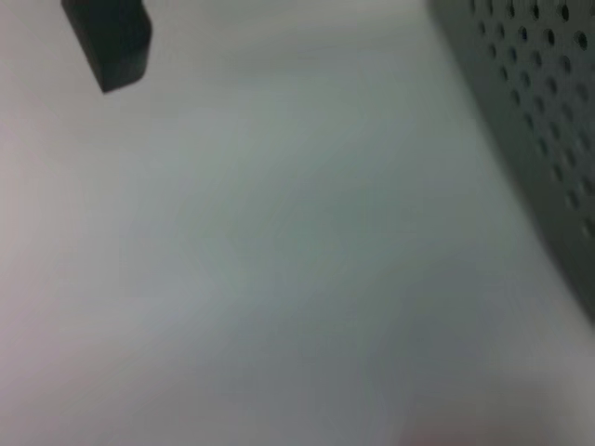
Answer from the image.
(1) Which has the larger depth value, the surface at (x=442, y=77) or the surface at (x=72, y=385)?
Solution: surface at (x=442, y=77)
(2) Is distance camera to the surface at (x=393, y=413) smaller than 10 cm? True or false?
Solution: false
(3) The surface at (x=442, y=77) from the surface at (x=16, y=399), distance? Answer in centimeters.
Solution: 21.2
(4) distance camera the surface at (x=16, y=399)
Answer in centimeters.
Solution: 20.4
